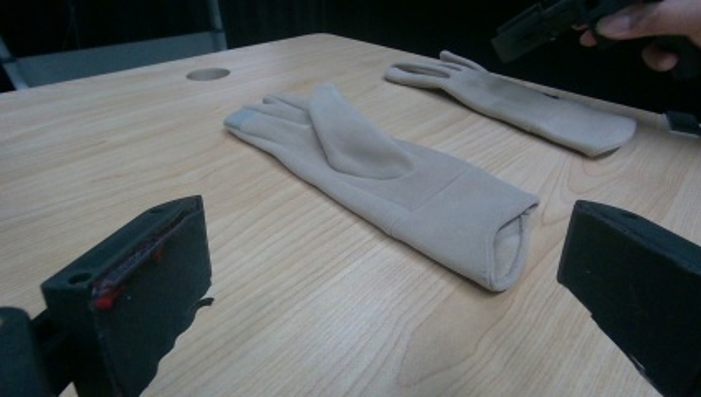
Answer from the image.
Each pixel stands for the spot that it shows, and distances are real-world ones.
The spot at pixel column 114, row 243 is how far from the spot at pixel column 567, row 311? Around 6.7 inches
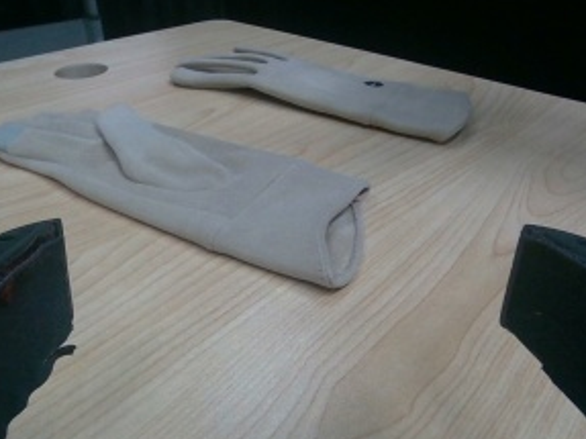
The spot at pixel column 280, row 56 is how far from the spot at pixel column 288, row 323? Around 12.1 inches
